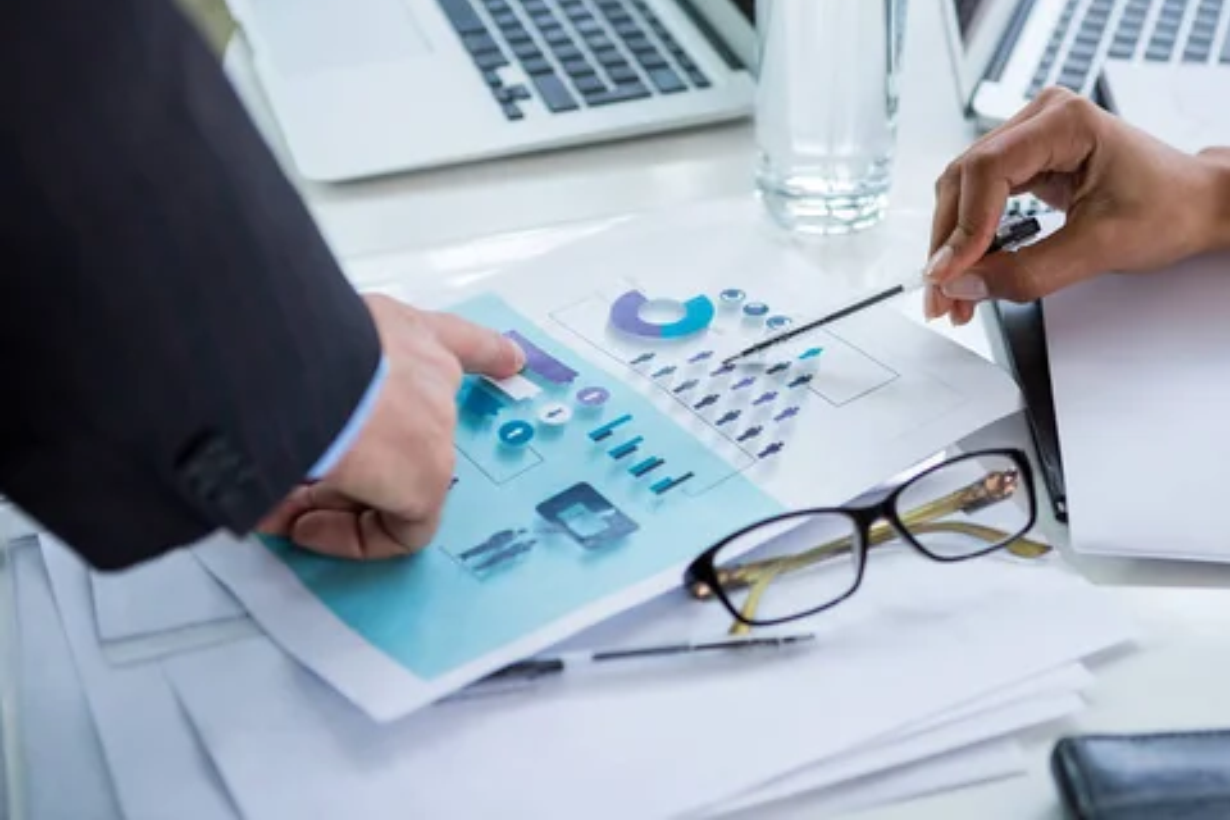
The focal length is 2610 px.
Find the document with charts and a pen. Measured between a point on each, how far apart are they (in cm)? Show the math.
Document with charts: at (616, 454), depth ≈ 92.1 cm
Pen: at (621, 654), depth ≈ 85.4 cm
Offset across the image ≈ 6.2 cm
Depth offset = 92.1 − 85.4 = 6.7 cm
Distance = √(offset across the image² + depth offset²) = √(6.2² + 6.7²) = 9.1 cm
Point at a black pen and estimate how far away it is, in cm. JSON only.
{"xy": [1000, 242], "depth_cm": 100.6}
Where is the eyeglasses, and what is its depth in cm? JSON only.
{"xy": [849, 534], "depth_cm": 89.5}
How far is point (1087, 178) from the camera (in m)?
1.016
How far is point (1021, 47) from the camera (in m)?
1.195
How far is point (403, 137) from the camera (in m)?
1.131
